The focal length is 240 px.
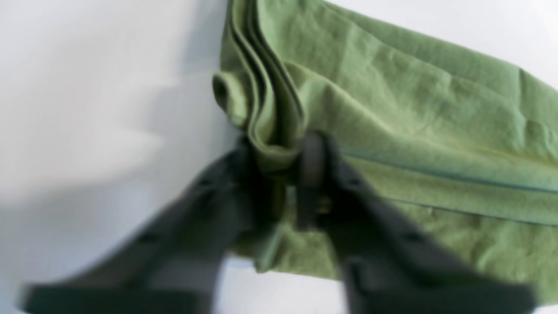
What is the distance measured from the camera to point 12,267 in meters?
0.120
